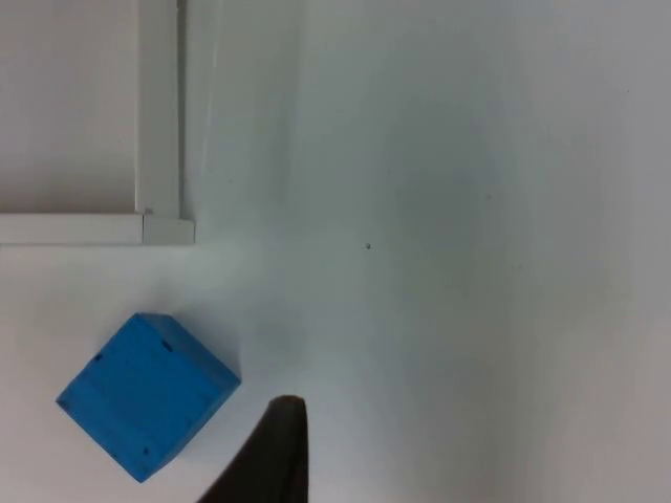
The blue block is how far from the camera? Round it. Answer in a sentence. The camera sees the blue block at a depth of 10 inches.
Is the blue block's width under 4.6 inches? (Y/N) Y
